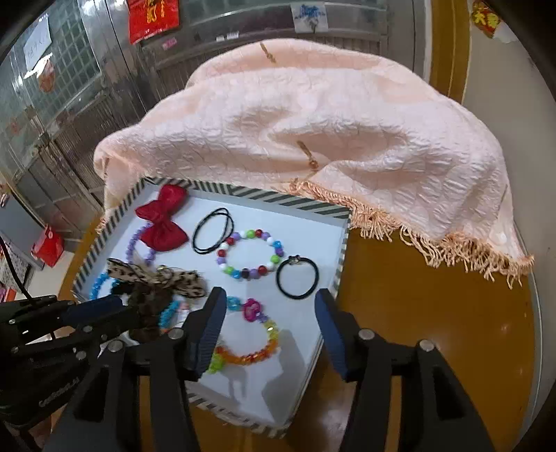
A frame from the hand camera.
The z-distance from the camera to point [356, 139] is 8.3 inches.
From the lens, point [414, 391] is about 1.8 inches away.
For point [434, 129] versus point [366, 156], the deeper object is point [366, 156].
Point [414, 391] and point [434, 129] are 9.1 inches apart.
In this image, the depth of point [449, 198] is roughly 6.8 inches.
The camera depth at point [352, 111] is 7.7 inches.
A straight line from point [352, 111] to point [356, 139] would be 1.3 inches long.
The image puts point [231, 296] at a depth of 8.2 inches.
